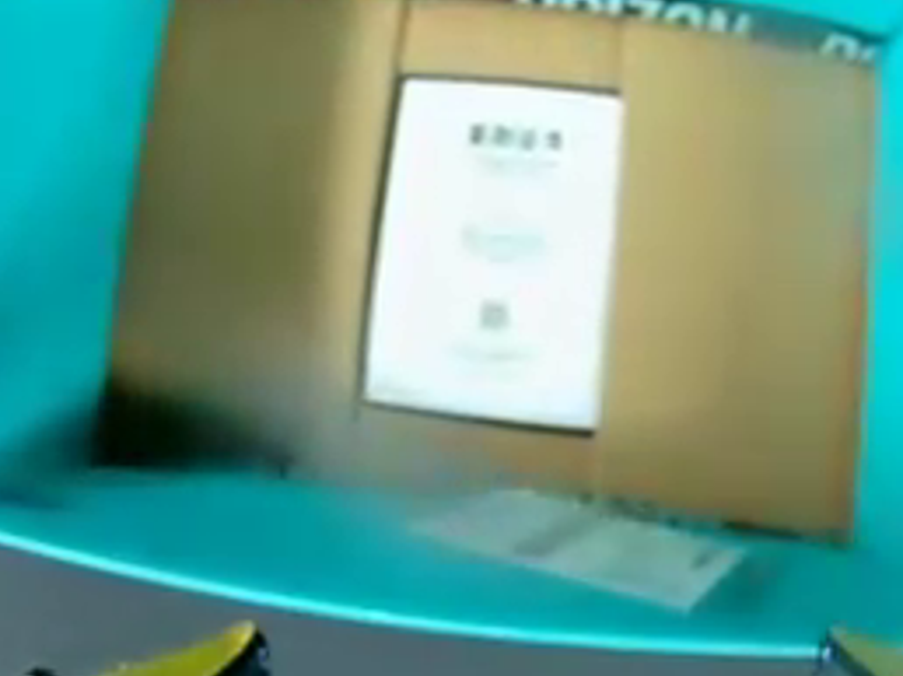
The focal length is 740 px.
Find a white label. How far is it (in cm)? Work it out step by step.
Location: (495, 246)
Opposite edges: (478, 417), (509, 83)
Size in the image = √((509 − 478)² + (417 − 83)²) = 335 px
Physical size ≈ 16.3 cm
Depth = focal length × physical size / size in the image = 740 × 16.3 / 335 = 36.0 cm
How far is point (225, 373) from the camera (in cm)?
33.9
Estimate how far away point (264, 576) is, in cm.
20.1
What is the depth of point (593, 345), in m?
0.343
